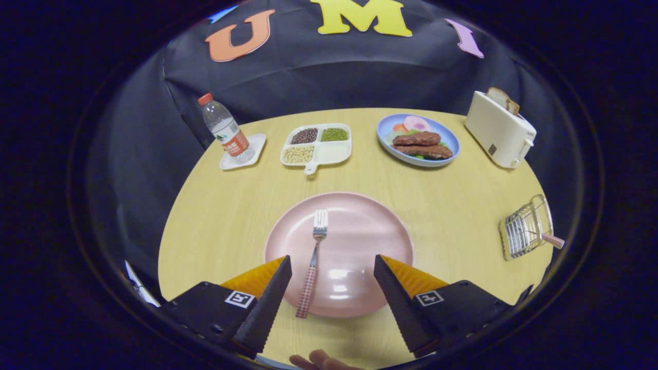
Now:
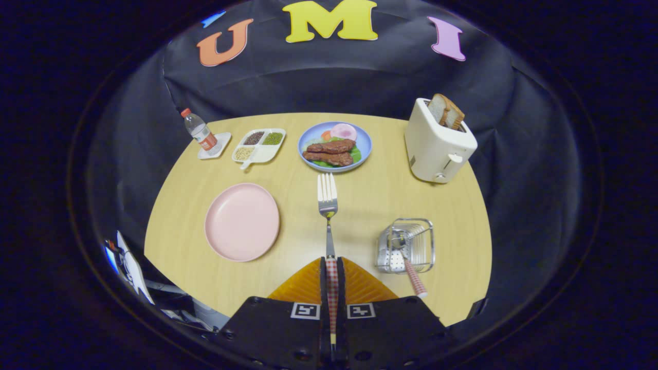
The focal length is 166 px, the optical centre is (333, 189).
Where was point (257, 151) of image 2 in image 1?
[320, 150]
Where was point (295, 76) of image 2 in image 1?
[334, 68]
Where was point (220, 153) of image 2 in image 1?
[256, 159]
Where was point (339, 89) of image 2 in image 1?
[383, 83]
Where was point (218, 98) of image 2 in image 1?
[235, 98]
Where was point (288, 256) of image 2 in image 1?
hidden
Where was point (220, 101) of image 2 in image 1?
[238, 101]
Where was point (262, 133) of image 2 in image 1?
[315, 130]
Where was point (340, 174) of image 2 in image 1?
[442, 168]
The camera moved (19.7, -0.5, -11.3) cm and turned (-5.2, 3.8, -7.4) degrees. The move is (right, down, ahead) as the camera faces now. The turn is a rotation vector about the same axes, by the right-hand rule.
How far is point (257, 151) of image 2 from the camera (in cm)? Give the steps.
Same point in image 1: (320, 150)
Lens distortion: too large to triangulate
Estimated depth ≈ 46.2 cm
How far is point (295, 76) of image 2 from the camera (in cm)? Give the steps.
Same point in image 1: (334, 68)
Lens distortion: too large to triangulate
Estimated depth ≈ 51.3 cm
